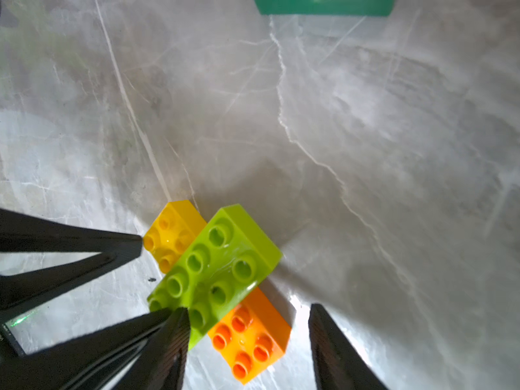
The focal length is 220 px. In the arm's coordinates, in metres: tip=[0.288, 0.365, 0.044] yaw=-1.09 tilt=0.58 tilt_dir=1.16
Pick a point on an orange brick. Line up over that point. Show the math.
Orange brick: at (249, 336)
Spot straight below the gripper: (263, 294)
Offset right in the image ≈ -0.003 m
Offset up in the image ≈ -0.016 m
Image right, in the arm's axes = (cos(yaw), sin(yaw)) = (cos(-1.09), sin(-1.09)) = (0.462, -0.887)
Image up, in the arm's axes = (-sin(yaw), cos(yaw)) = (0.887, 0.462)
Move = offset right × image right + offset up × image up = -0.003 × (0.462, -0.887) + (-0.016) × (0.887, 0.462) = (-0.016, -0.005) m
New position = tip + move = (0.288, 0.365) + (-0.016, -0.005) = (0.272, 0.360) m
Length of the move = √((-0.016)² + (-0.005)²) = 0.017 m
Lined up to begin with (within 0.02 m)? 0.017 < 0.02, so yes
